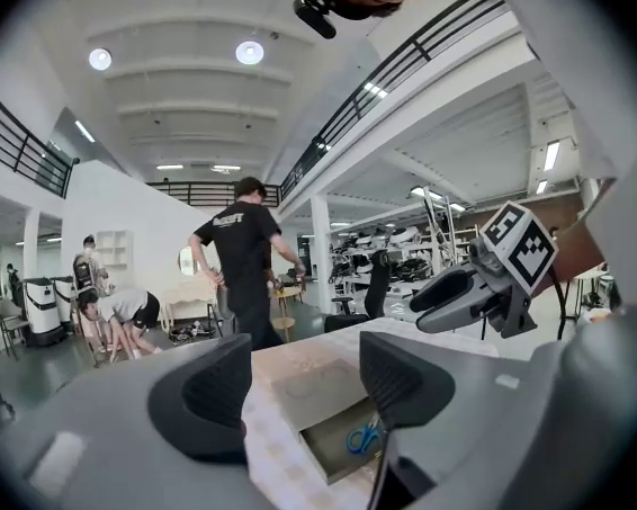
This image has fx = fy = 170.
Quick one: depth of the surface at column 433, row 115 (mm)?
About 1202 millimeters
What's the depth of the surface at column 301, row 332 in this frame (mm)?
About 2513 millimeters
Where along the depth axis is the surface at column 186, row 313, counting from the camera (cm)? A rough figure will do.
About 277 centimeters
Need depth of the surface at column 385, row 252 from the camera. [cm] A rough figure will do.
About 153 centimeters
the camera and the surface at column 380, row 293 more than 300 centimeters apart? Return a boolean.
False
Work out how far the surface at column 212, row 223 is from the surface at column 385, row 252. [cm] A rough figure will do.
About 145 centimeters
